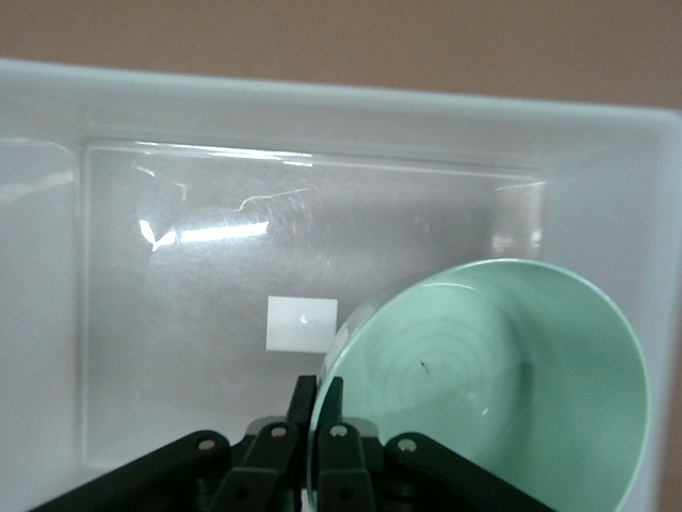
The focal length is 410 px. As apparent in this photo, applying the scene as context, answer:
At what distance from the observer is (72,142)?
24.6cm

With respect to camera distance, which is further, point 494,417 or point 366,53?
point 366,53

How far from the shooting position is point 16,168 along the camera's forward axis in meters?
0.209

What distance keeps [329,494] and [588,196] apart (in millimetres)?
217

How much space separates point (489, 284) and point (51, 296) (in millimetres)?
243

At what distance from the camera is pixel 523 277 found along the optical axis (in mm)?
153

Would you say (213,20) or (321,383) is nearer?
(321,383)

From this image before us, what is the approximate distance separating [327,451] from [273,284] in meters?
0.165

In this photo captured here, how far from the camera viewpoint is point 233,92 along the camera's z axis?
16.7cm

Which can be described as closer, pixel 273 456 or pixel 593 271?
pixel 273 456

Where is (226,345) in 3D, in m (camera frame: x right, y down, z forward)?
(-0.076, 0.054, 0.266)

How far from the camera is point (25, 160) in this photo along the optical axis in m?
0.214

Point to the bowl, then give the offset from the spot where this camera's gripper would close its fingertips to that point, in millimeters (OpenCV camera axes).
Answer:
[500, 384], offset (80, -7, 18)

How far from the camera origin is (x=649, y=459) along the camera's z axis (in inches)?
11.17

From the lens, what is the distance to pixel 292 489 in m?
0.109

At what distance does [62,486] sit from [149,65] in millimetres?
264

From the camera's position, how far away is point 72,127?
0.234 meters

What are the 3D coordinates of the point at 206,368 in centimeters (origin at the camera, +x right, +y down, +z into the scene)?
(-9.0, 7.0, 26.7)
